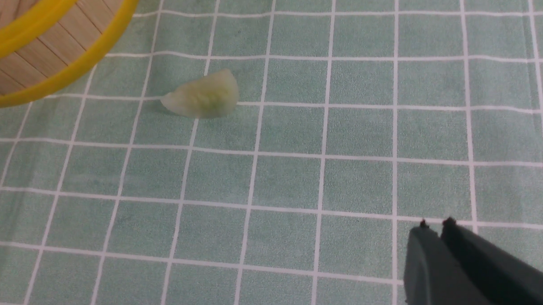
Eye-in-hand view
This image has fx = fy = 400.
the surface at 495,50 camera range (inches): 11.6
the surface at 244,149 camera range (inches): 11.7
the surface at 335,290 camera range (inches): 9.9
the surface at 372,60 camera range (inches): 12.1
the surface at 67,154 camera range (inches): 12.5
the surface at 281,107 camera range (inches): 12.0
